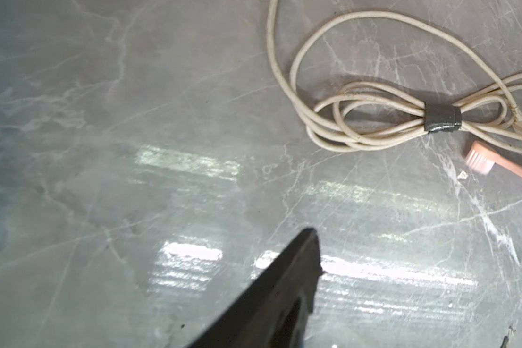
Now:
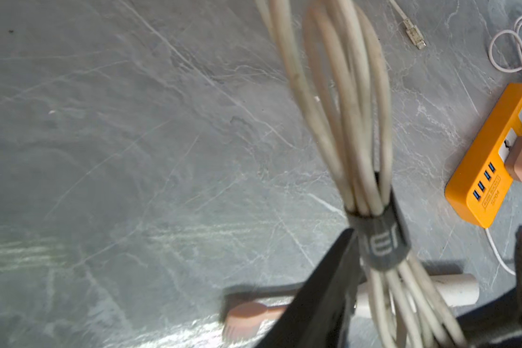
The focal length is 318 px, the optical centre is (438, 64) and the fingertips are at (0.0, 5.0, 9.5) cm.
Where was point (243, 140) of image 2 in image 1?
[492, 11]
